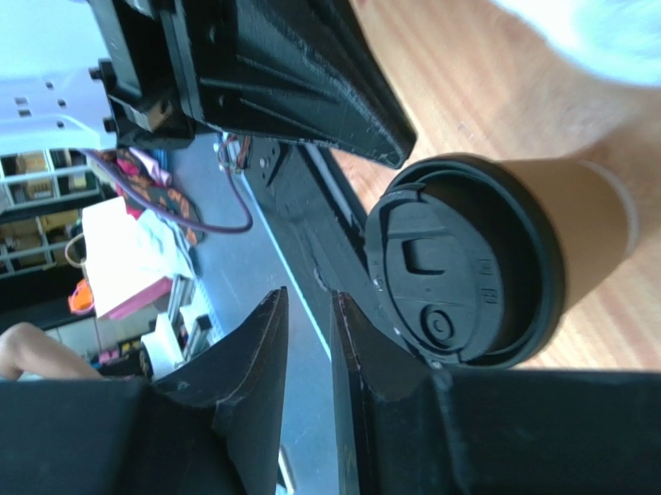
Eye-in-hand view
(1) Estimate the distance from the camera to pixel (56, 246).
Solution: 440.4 cm.
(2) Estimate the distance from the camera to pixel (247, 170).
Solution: 52.4 cm.
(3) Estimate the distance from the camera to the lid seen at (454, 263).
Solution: 16.3 cm.
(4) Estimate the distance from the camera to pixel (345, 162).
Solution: 37.5 cm.
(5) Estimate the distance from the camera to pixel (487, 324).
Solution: 15.8 cm.
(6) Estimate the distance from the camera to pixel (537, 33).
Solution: 22.0 cm.
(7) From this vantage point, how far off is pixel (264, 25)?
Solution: 14.0 cm.
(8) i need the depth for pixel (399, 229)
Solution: 18.1 cm.
